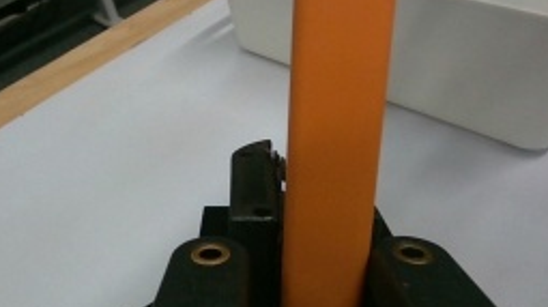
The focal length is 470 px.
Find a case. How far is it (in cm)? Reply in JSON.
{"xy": [334, 174], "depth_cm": 7.0}
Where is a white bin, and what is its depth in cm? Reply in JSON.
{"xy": [482, 46], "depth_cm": 25.6}
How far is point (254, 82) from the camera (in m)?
0.38
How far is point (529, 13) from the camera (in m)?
0.23
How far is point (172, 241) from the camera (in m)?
0.28
